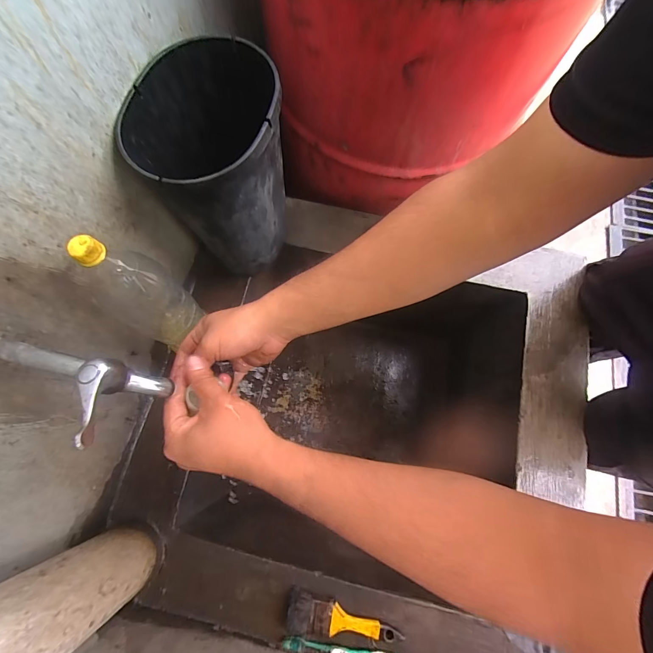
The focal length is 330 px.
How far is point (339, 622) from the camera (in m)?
0.52
